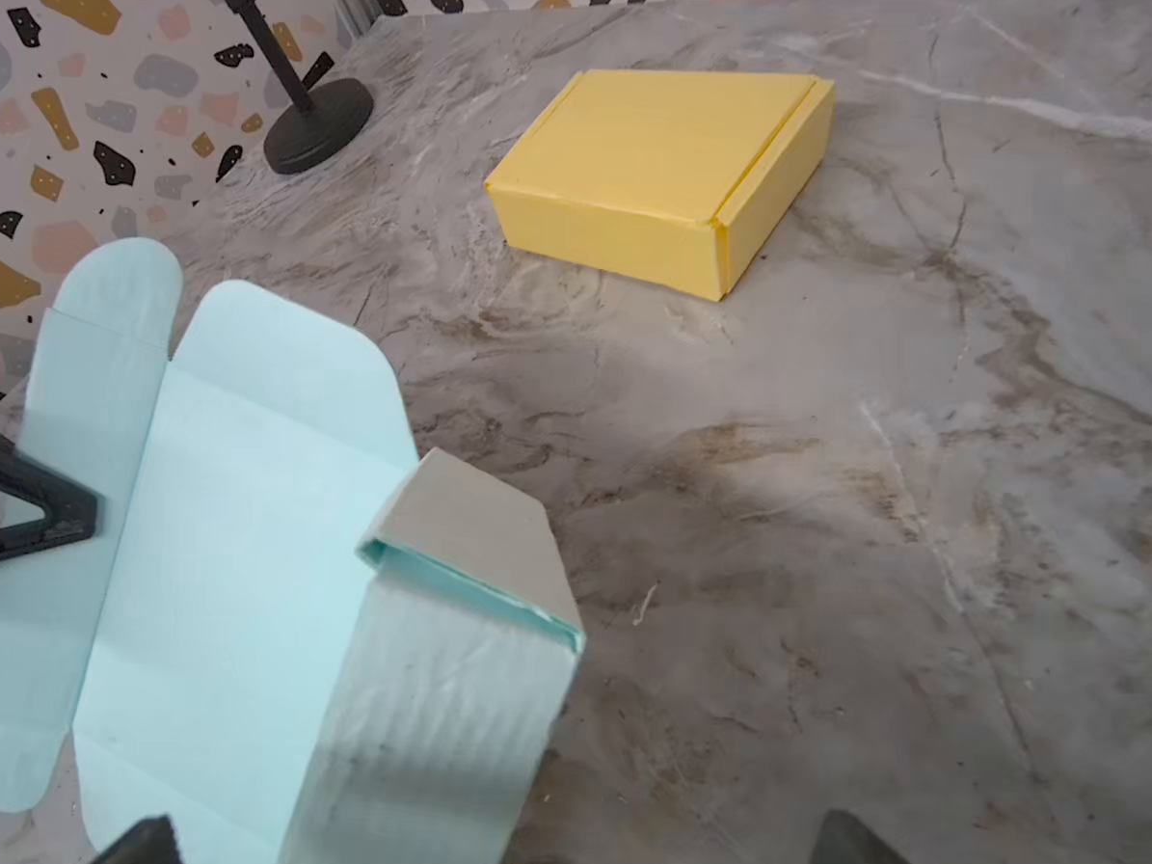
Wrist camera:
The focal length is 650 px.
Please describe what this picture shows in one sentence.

An open light blue box and a closed yellow box rest on a grey marble-patterned surface, with a dark round-based stand near a terrazzo-patterned backdrop.

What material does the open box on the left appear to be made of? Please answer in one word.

Cardboard

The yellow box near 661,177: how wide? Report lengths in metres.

0.16 m

